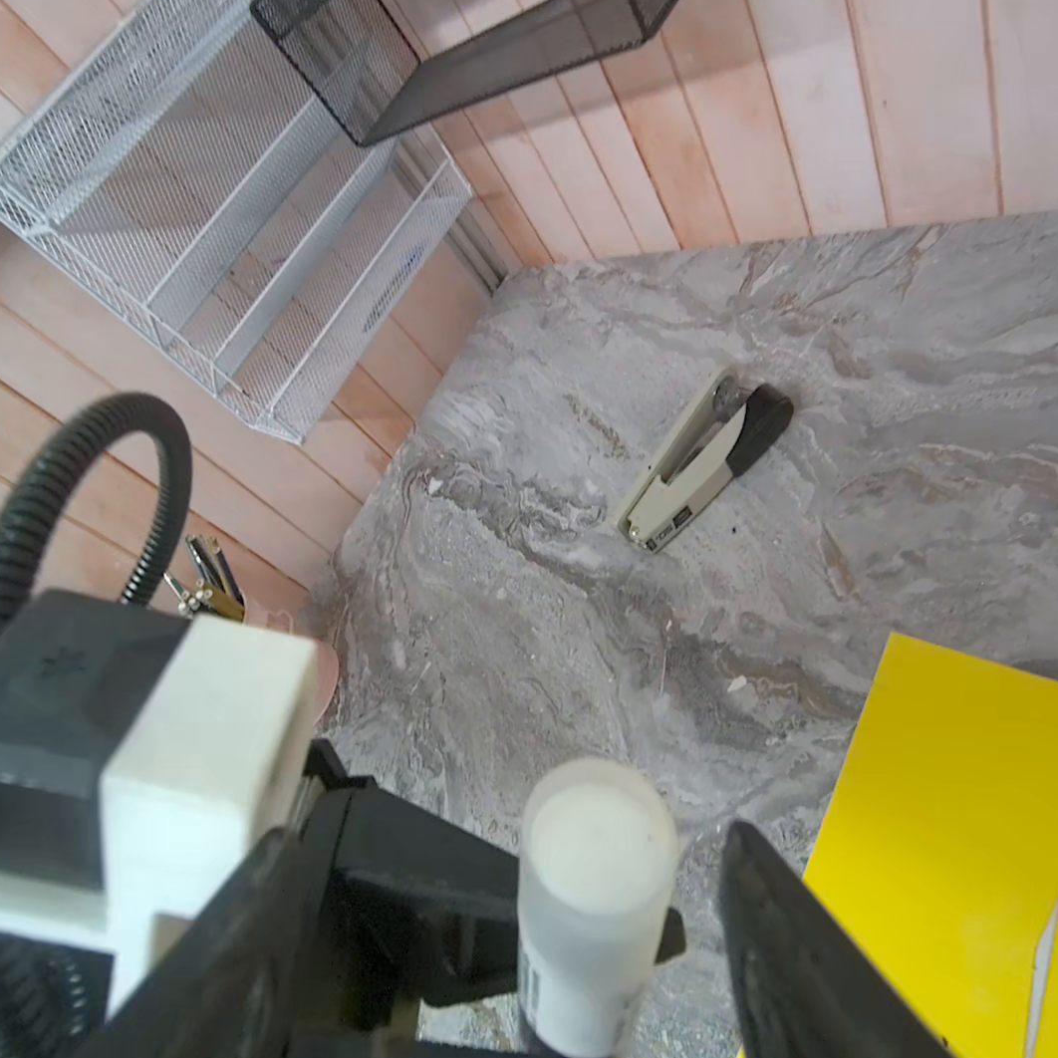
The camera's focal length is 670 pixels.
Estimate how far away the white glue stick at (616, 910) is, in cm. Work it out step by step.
True size ≈ 2.5 cm
Edges: (517, 905), (673, 913)
Apparent size = √((673 − 517)² + (913 − 905)²) = 156 px
Depth = focal length × true size / apparent size = 670 × 2.5 / 156 = 10.7 cm
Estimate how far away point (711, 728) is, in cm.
40.8
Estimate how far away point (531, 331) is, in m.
0.77
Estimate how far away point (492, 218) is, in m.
0.84
